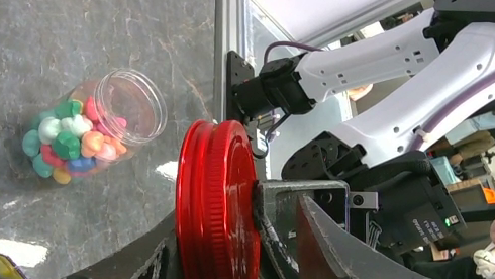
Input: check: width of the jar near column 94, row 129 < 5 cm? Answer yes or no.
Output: No
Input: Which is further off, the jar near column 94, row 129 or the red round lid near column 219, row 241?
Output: The jar.
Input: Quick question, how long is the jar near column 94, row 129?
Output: I'd say 13.2 cm.
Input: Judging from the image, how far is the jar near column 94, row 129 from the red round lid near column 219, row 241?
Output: I get 26.6 cm.
